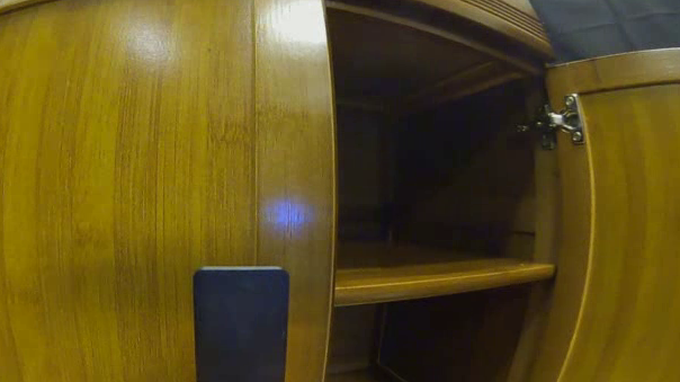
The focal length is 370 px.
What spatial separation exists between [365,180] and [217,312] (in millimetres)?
520

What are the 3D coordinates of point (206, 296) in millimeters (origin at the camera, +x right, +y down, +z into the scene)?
(-45, 41, 111)

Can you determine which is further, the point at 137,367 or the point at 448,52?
the point at 448,52

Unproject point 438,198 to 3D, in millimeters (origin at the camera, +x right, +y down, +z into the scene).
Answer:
(147, 10, 522)

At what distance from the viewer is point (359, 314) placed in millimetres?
630

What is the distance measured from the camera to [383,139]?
24.83 inches

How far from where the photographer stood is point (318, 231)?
0.171 metres

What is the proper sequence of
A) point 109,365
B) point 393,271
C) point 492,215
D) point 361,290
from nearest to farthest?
point 109,365, point 361,290, point 393,271, point 492,215

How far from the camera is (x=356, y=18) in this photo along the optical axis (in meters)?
0.254

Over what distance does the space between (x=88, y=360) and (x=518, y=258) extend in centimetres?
40.8

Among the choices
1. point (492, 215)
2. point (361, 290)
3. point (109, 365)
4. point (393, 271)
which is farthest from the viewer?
point (492, 215)

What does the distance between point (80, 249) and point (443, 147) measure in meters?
0.479

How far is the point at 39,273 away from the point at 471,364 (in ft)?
1.590

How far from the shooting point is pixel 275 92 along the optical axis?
17.9 cm

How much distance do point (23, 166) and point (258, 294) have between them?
0.146 metres

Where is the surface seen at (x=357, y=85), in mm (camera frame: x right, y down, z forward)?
(30, -162, 473)

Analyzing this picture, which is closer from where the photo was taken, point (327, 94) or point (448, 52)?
point (327, 94)

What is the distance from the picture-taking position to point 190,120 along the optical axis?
0.567ft

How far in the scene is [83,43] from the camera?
0.149 meters

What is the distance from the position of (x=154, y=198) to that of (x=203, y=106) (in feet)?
0.201

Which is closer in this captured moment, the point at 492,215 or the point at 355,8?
the point at 355,8

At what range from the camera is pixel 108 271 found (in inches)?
5.86

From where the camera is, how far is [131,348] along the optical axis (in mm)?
149
